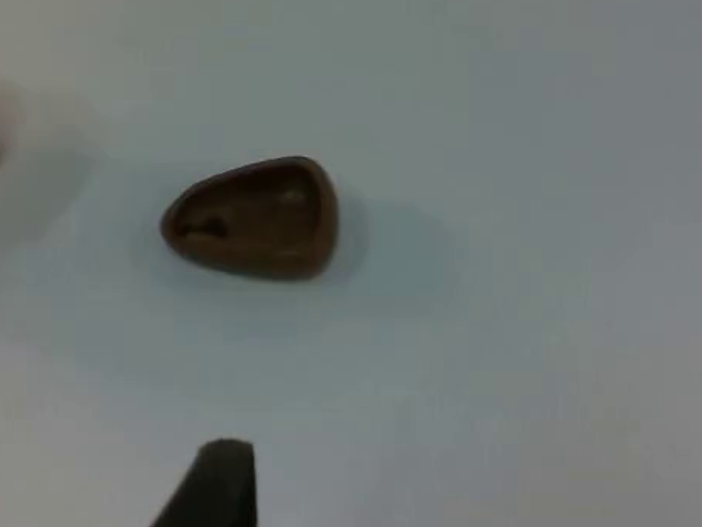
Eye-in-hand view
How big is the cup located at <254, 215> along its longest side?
approx. 0.095 metres

